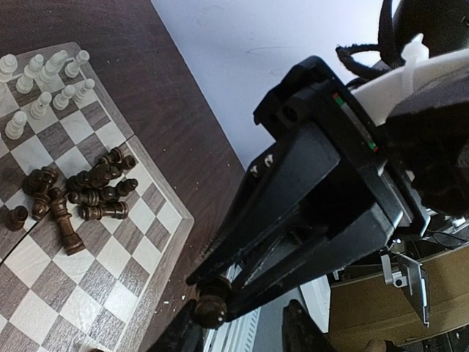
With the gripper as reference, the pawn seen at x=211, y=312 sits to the left.
